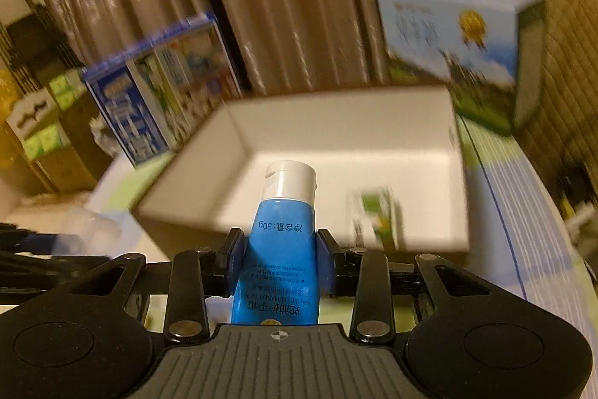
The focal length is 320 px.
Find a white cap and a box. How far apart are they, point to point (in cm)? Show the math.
White cap: pixel (288, 179), depth ≈ 15.0 cm
Box: pixel (478, 38), depth ≈ 35.8 cm
Offset in the image plane ≈ 32.4 cm
Depth offset = 35.8 - 15.0 = 20.8 cm
Distance = sqrt(offset in the image plane^2 + depth offset^2) = sqrt(32.4^2 + 20.8^2) = 38.5 cm
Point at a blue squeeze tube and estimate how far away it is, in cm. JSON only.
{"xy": [278, 291], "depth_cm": 11.9}
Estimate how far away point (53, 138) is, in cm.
102.4
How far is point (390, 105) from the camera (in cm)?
40.4
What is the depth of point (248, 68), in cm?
157.3
